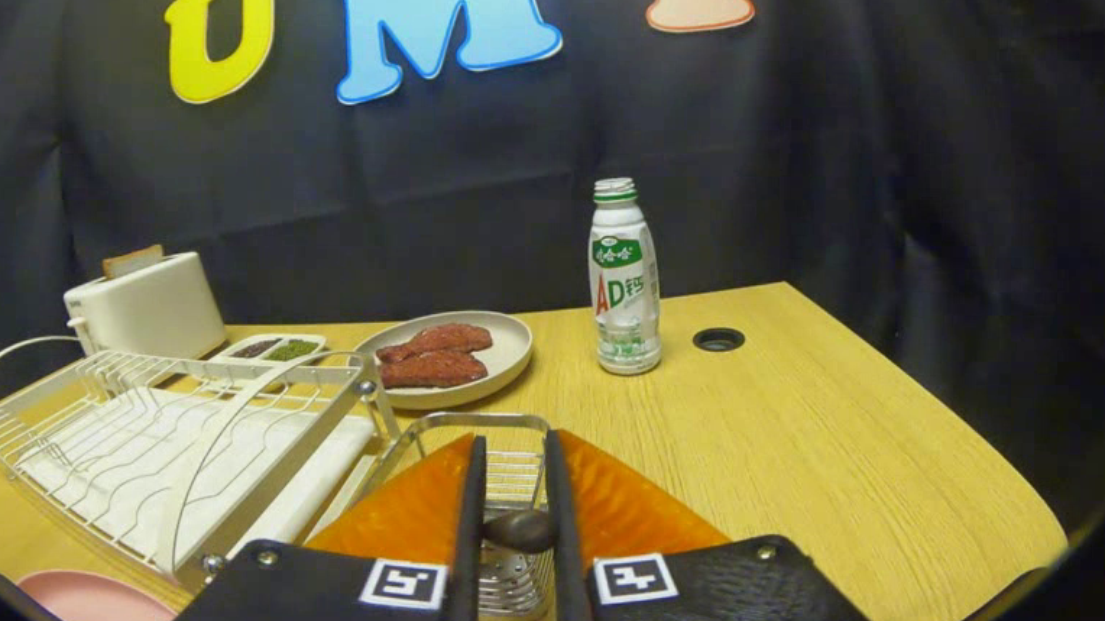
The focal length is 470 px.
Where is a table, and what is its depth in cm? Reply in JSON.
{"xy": [819, 453], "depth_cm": 24.1}
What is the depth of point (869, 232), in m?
0.582
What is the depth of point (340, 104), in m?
0.639
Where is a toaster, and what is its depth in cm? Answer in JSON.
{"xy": [143, 304], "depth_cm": 45.5}
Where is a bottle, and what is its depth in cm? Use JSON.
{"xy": [625, 281], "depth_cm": 38.8}
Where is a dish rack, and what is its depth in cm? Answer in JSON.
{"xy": [169, 445], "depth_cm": 31.3}
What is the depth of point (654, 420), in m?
0.332
